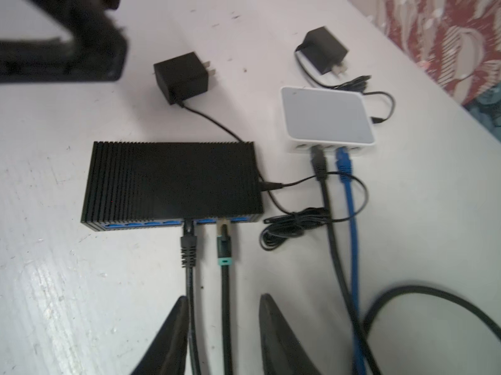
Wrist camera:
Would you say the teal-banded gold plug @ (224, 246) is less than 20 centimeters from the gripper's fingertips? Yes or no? yes
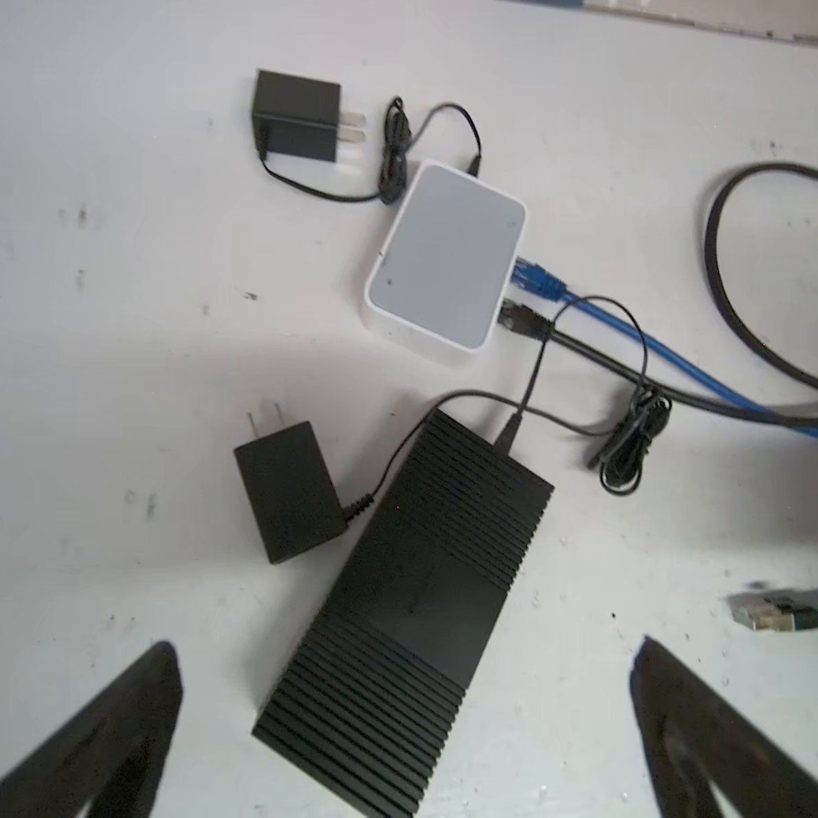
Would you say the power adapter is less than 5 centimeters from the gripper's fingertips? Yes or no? no
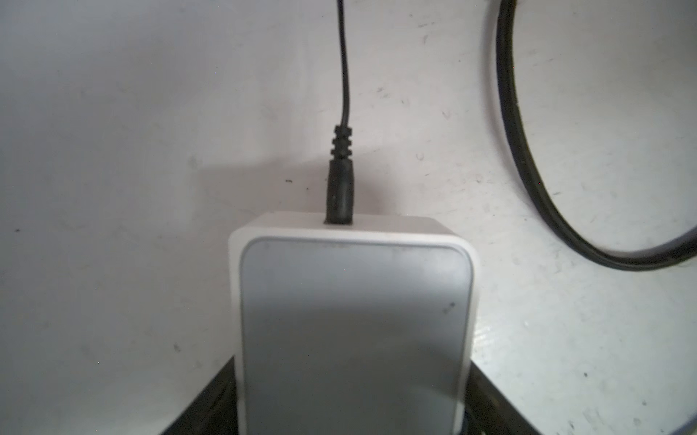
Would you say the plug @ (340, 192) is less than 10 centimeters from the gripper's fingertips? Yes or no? yes
